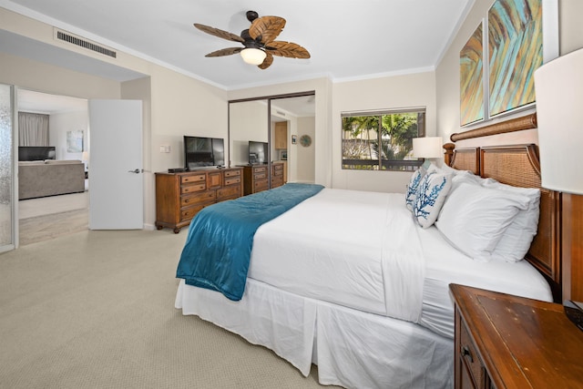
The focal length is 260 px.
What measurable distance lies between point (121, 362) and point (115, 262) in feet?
5.77

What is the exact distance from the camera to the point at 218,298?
6.00 ft

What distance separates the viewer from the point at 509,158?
155 centimetres

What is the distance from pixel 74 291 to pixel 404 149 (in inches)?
190

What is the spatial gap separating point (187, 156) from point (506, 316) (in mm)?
4504

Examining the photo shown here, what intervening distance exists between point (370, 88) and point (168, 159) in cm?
376

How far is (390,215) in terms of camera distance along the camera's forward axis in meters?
2.04

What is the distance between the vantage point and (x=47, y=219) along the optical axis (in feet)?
15.7

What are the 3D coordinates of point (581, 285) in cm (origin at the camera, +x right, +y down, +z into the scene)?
(101, 32, 91)

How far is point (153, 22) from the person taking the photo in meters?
3.01

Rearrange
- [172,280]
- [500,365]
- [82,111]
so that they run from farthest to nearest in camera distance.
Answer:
[82,111] → [172,280] → [500,365]

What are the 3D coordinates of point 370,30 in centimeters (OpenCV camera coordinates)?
(95, -199, 318)

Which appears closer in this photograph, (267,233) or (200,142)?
(267,233)

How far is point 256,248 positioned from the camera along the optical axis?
1651mm

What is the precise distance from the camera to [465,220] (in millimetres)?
1354

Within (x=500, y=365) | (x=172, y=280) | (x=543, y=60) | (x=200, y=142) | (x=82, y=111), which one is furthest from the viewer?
(x=82, y=111)

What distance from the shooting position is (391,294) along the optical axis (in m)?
1.30

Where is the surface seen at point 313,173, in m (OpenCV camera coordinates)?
(0.44, -0.41, 5.18)

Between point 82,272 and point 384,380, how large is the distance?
9.86 ft

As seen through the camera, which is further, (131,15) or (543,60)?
(131,15)

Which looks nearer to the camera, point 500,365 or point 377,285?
point 500,365

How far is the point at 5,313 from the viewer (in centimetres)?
201

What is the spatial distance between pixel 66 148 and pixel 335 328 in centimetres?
1185
